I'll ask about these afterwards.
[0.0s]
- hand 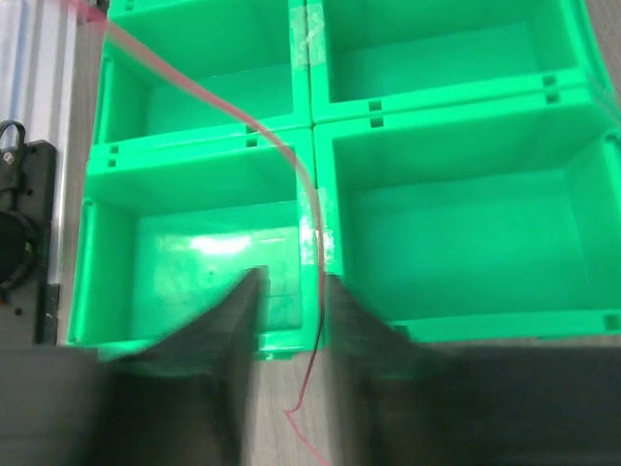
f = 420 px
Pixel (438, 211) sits 11.3 inches from the camera.
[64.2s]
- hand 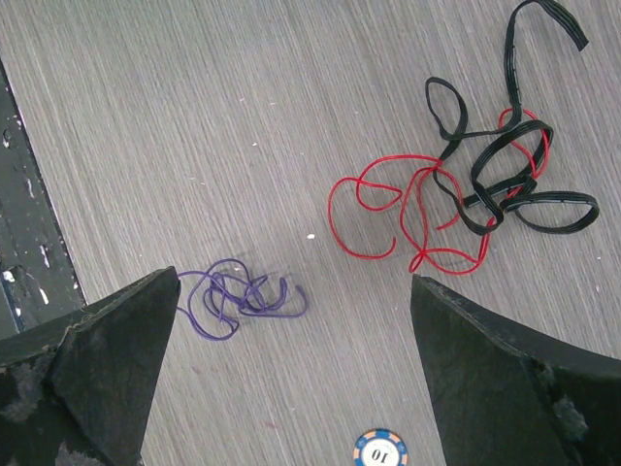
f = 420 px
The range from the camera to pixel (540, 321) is 12.0 inches.
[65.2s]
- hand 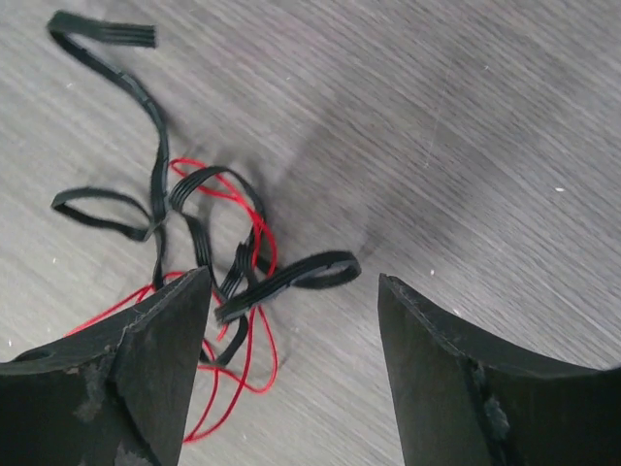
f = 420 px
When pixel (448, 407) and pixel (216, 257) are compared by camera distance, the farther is pixel (216, 257).
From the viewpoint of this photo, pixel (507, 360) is 2.9 inches away.
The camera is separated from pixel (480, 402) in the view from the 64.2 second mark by 3.7 inches.
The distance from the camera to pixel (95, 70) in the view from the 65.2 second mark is 7.4 inches.
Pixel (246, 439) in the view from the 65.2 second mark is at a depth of 9.5 inches.
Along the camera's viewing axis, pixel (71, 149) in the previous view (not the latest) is 12.9 inches out.
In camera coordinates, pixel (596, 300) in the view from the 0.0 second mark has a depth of 9.9 inches.
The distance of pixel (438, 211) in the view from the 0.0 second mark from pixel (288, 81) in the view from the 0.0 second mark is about 6.2 inches.
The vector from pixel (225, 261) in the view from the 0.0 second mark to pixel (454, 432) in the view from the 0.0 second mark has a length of 10.9 inches.
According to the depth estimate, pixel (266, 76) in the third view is 6.8 inches from the camera.
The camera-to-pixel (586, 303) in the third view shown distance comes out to 6.8 inches.
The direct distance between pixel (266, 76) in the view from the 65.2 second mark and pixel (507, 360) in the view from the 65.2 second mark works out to 5.6 inches.
